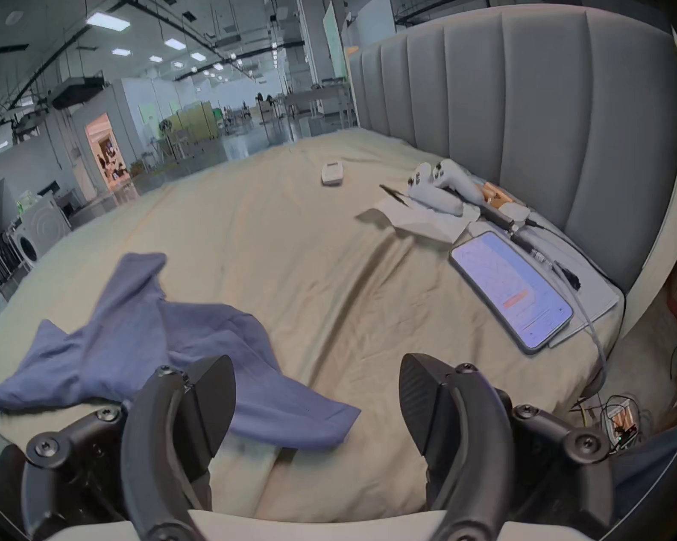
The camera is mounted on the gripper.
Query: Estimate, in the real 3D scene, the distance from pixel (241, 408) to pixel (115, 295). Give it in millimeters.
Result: 344 mm.
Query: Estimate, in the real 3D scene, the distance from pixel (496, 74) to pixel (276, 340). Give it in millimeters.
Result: 538 mm.
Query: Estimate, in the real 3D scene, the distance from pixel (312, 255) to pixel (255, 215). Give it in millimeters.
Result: 196 mm.
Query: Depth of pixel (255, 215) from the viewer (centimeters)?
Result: 45.5 cm.
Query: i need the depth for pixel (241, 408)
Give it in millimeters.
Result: 158 mm.
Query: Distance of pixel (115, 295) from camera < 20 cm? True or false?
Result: False.
